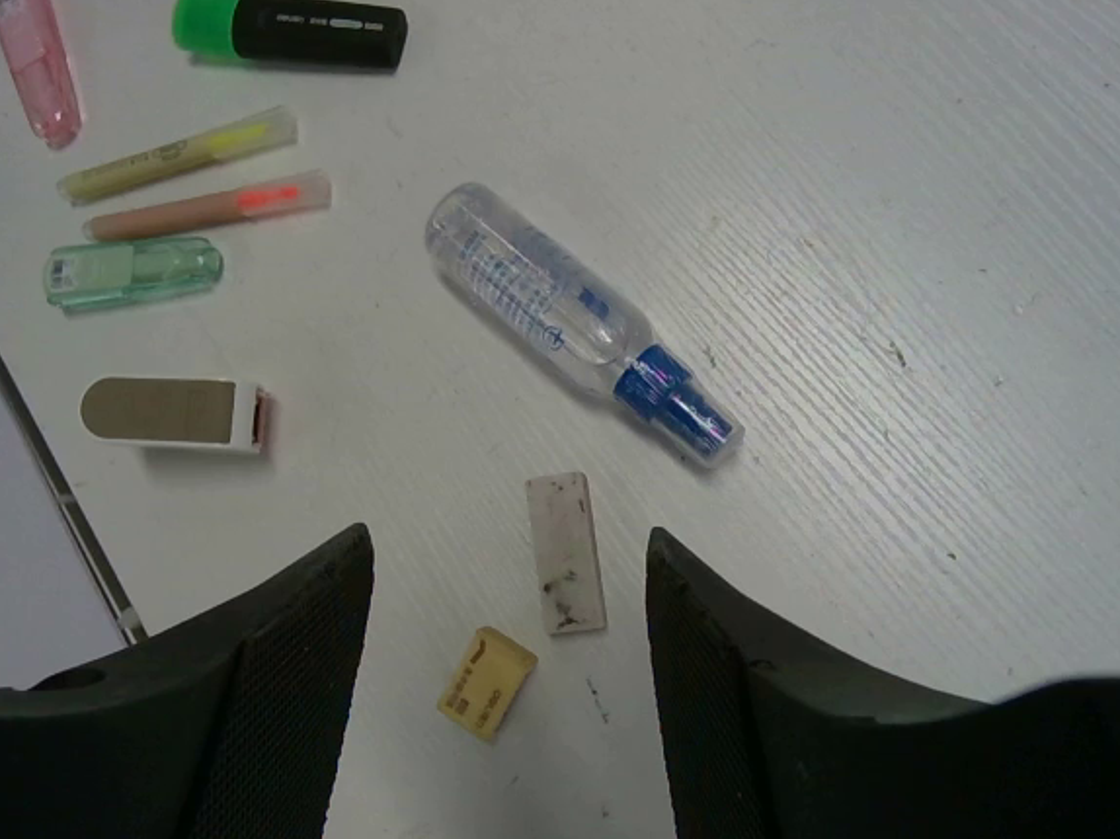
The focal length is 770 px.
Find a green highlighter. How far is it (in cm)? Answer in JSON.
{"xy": [90, 278], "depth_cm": 32.8}
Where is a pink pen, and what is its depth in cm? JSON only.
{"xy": [24, 20], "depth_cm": 35.7}
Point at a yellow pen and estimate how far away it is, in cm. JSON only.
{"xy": [272, 127], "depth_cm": 32.1}
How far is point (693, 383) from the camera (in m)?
0.25
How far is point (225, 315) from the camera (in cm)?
32.3
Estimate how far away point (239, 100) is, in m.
0.33
